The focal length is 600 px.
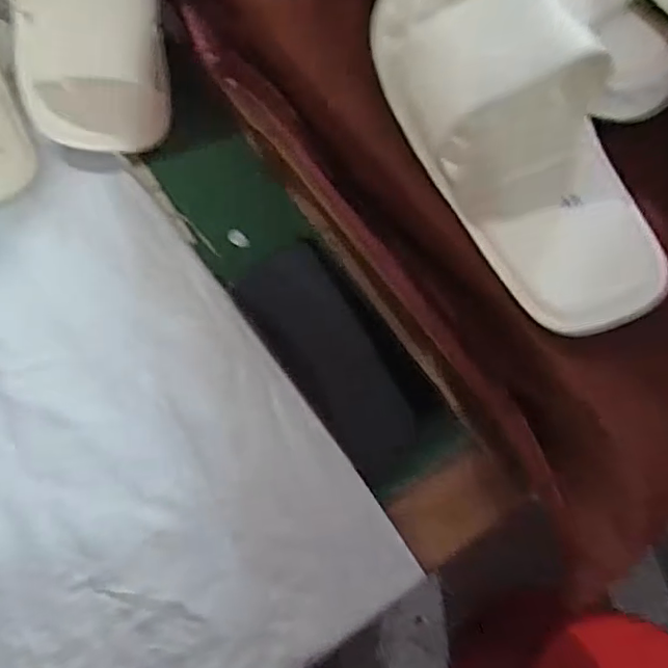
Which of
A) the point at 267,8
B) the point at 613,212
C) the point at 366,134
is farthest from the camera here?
the point at 267,8

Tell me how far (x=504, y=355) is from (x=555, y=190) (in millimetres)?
95

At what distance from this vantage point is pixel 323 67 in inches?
16.09

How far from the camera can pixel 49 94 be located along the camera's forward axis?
18.13 inches

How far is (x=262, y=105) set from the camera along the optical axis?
43.3cm

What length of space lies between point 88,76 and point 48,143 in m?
0.06

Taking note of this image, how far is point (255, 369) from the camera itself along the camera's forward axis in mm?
412

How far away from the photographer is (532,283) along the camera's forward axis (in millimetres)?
326

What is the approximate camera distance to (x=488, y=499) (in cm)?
39.8

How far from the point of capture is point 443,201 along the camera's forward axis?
0.35m

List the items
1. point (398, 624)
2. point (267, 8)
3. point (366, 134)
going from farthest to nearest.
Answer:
1. point (398, 624)
2. point (267, 8)
3. point (366, 134)

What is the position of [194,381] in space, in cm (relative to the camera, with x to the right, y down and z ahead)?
(-9.6, 3.3, 40.9)

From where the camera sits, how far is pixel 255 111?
17.31 inches

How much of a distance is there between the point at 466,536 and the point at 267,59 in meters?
0.35

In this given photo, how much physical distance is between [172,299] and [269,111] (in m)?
0.15

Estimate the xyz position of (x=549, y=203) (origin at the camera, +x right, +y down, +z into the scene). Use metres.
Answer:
(0.117, -0.072, 0.334)

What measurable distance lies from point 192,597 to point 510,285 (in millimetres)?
258

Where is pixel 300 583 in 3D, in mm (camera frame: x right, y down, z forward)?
(-20, 150, 365)

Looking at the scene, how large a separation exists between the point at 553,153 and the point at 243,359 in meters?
0.23

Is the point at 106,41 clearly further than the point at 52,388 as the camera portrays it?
Yes

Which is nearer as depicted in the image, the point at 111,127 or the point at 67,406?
the point at 67,406

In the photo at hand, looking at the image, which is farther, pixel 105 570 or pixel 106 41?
pixel 106 41

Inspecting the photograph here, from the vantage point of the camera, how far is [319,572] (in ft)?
1.21
